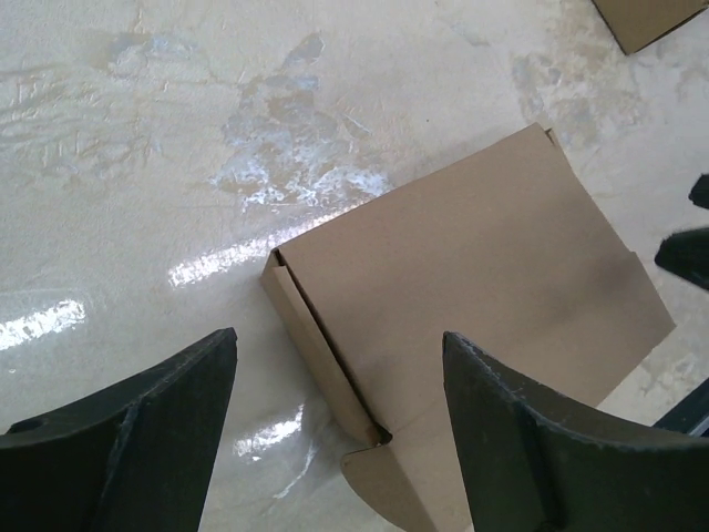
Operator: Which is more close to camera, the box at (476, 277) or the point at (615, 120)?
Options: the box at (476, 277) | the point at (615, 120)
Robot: the box at (476, 277)
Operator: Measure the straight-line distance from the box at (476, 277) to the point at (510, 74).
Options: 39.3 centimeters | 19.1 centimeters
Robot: 19.1 centimeters
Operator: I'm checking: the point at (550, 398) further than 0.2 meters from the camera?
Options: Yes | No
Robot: No
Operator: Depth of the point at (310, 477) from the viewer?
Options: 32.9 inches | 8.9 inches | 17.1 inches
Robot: 8.9 inches
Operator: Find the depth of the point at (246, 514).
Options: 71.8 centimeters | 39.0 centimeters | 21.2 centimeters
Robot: 21.2 centimeters
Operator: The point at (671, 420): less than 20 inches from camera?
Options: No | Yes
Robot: Yes
